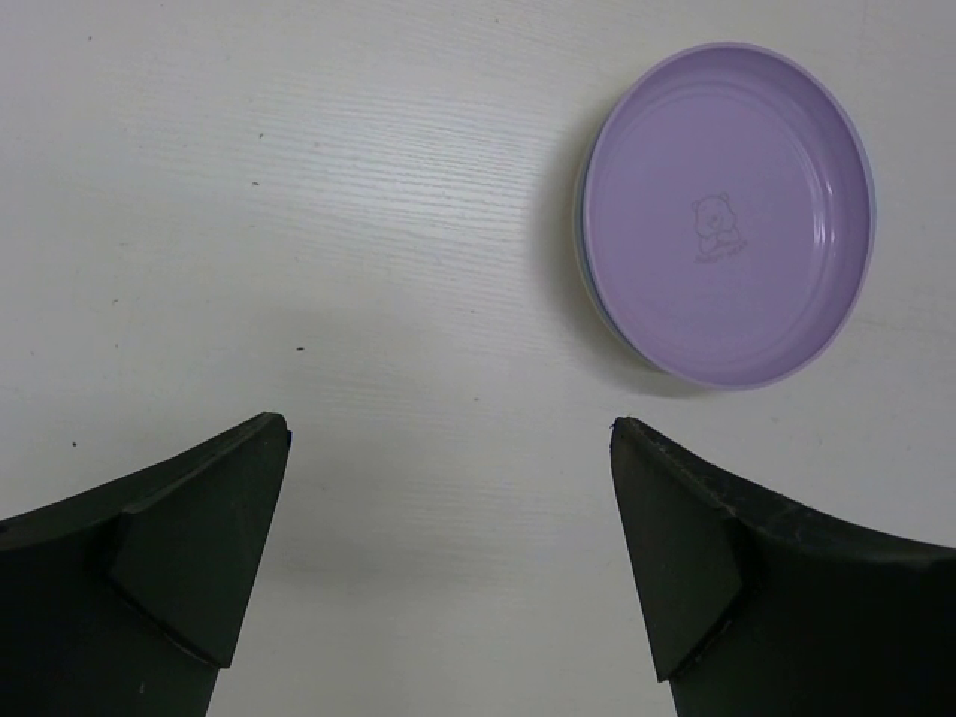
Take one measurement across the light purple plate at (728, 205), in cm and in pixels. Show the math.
Real size ≈ 19.4 cm
Opposite edges: (671, 372), (783, 58)
Apparent size = sqrt((783 - 671)^2 + (372 - 58)^2) = 333 px
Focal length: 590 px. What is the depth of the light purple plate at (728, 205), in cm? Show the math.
Distance from the camera = focal length * real size / apparent size = 590 * 19.4 / 333 = 34.4 cm
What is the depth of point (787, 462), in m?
0.410
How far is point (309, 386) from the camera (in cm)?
34.7
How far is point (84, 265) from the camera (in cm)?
31.8
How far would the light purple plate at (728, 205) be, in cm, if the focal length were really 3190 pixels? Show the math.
Distance from the camera = focal length * real size / apparent size = 3190 * 19.4 / 333 = 185.8 cm
